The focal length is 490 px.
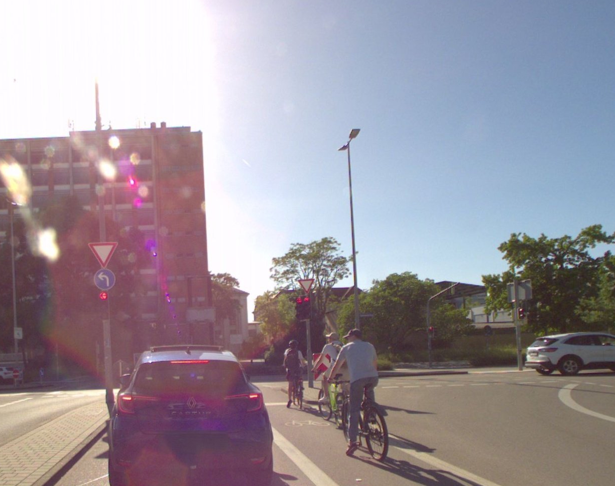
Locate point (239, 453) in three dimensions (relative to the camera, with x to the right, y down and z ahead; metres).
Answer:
(-0.66, 2.04, 4.59)

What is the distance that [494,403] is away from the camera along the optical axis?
13.1 meters

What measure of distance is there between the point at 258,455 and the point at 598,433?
6948mm

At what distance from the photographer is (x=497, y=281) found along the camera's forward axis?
54185 mm

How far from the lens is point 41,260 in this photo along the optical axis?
45.4 metres

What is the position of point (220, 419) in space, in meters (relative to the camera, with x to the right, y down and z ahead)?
(-0.86, 1.74, 4.68)

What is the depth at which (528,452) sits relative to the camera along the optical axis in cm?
748

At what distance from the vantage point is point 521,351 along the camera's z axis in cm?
2223

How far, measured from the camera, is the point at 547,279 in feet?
168

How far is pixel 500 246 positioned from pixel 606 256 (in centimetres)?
803

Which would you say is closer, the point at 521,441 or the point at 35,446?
the point at 35,446

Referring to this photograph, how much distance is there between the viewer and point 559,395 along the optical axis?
14556mm

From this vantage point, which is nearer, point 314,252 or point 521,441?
point 521,441

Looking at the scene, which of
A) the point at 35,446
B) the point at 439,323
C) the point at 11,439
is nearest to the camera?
the point at 35,446

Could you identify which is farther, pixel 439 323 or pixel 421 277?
pixel 421 277

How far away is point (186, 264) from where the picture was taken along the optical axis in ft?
257

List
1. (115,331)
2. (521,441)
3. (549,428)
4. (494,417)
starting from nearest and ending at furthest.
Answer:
(521,441) → (549,428) → (494,417) → (115,331)

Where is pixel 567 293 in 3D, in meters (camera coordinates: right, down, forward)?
(21.12, 4.79, 48.58)

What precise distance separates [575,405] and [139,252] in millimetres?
48092

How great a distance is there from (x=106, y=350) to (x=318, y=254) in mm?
31916

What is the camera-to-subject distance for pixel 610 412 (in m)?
11.8

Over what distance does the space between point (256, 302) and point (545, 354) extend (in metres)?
60.9

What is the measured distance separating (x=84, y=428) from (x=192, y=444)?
4659mm
